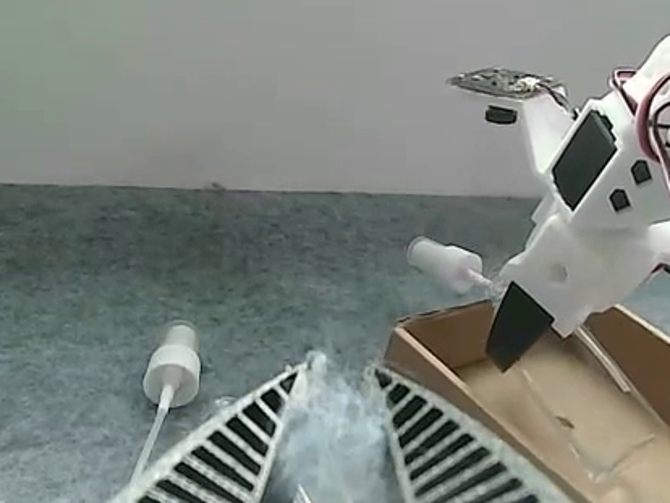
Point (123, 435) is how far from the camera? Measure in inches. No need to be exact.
12 in.

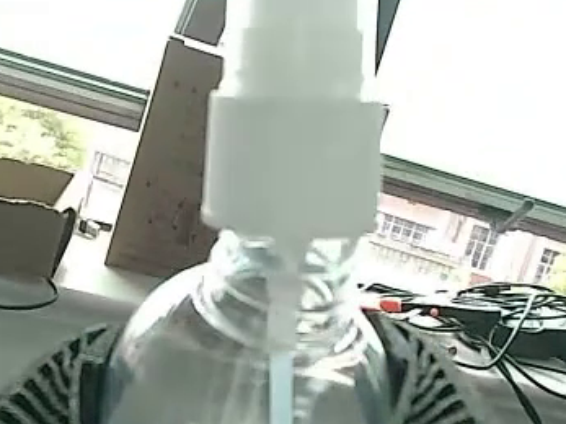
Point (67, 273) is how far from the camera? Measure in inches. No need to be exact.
21 in.

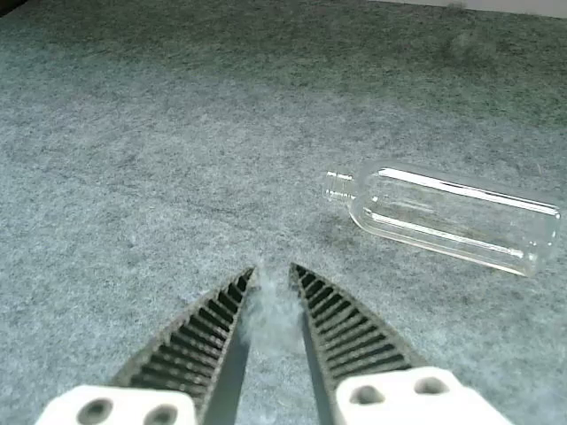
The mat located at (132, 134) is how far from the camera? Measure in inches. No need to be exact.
12 in.

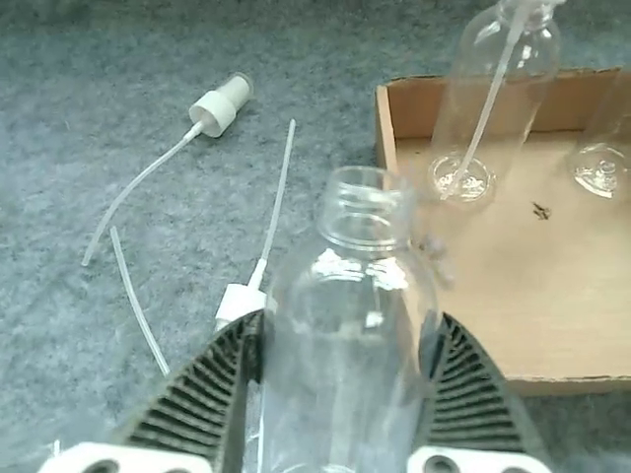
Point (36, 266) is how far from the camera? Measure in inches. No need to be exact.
9 in.

